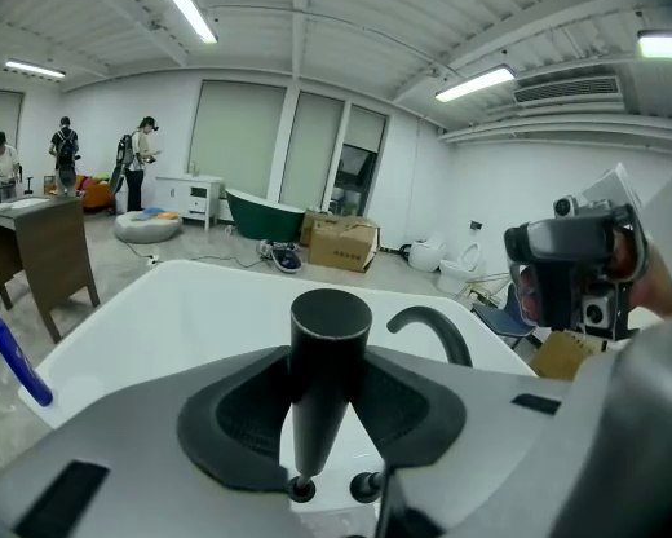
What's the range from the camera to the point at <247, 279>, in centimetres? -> ~76 cm
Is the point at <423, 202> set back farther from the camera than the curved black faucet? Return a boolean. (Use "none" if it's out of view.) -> True
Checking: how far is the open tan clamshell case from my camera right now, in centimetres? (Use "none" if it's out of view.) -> none
